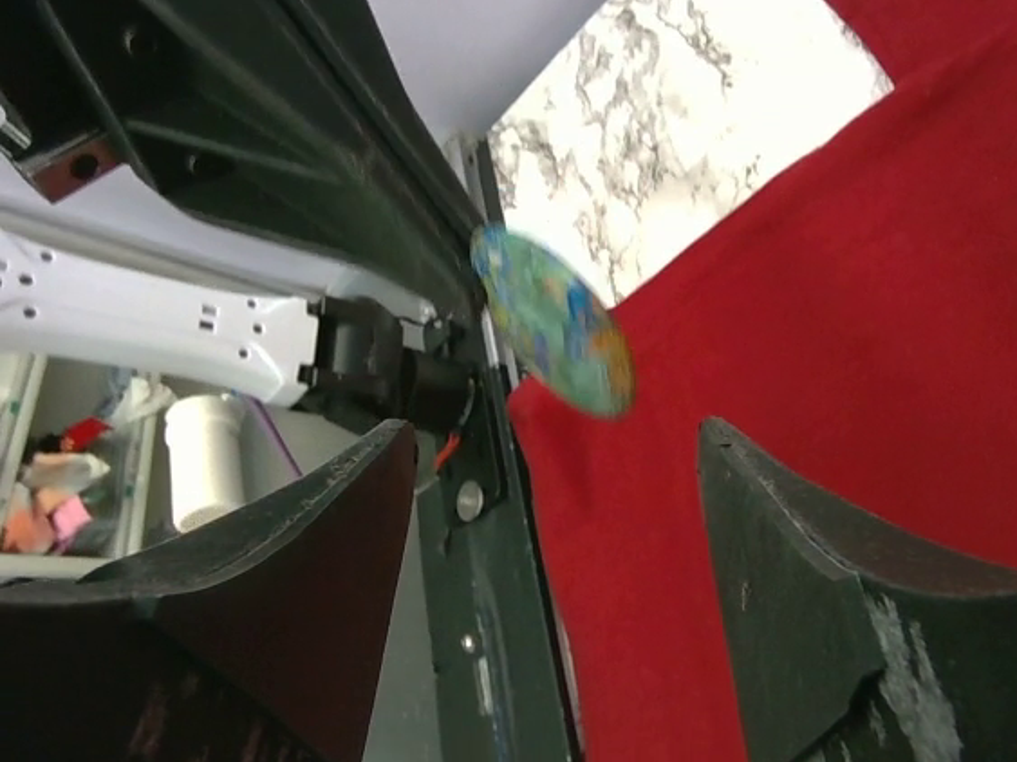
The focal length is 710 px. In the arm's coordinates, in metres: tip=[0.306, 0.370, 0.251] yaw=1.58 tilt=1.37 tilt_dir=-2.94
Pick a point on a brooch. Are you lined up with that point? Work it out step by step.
Brooch: pixel (551, 320)
Spot straight below the gripper: (939, 542)
Gap right in the picture ≈ 0.020 m (as if seen from straight overhead; perspective puts the point's pixel left of the landing spot)
Gap up in the picture ≈ 0.012 m
Picture right, in the arm's axes = (cos(yaw), sin(yaw)) = (cos(1.58), sin(1.58)) = (-0.009, 1.000)
Picture up, in the arm's axes = (-sin(yaw), cos(yaw)) = (-1.000, -0.009)
Move = gap right × picture right + gap up × picture up = 0.020 × (-0.009, 1.000) + 0.012 × (-1.000, -0.009) = (-0.012, 0.020) m
New position = tip + move = (0.306, 0.370) + (-0.012, 0.020) = (0.294, 0.390) m
Distance to move = √((-0.012)² + 0.020²) = 0.023 m
Lined up (within 0.02 m)? 0.023 ≥ 0.02, so no
